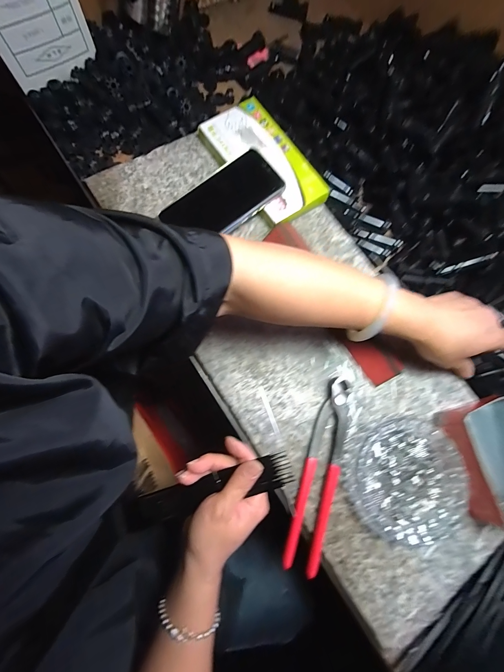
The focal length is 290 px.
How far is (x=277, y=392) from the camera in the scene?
34.2 centimetres

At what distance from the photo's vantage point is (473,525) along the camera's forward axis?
0.33m

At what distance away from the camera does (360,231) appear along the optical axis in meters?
0.42

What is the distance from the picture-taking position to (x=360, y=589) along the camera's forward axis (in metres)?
0.30

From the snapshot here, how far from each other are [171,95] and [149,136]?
0.237ft

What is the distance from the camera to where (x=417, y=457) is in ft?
1.08

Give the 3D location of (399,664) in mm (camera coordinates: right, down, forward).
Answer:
(149, 333, 298)

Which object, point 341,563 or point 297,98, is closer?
point 341,563

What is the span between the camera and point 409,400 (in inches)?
13.99

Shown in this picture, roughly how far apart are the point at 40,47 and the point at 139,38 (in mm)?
132

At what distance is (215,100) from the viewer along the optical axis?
466mm

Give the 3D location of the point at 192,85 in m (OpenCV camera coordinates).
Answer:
(-0.092, -0.386, 0.453)

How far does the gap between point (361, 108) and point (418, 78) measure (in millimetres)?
93

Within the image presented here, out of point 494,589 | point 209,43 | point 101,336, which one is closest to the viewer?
point 101,336

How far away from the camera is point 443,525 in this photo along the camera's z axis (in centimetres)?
31.6

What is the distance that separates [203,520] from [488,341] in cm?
33.0

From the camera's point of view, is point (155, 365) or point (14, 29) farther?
point (14, 29)

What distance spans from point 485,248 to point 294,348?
0.28 metres

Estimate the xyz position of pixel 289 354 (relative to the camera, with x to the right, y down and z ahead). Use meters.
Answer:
(0.045, 0.022, 0.353)

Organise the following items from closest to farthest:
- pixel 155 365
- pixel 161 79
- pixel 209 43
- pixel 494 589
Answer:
pixel 155 365, pixel 494 589, pixel 161 79, pixel 209 43

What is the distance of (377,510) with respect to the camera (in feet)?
1.03

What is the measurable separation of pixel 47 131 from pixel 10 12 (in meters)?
0.11

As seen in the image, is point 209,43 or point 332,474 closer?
point 332,474
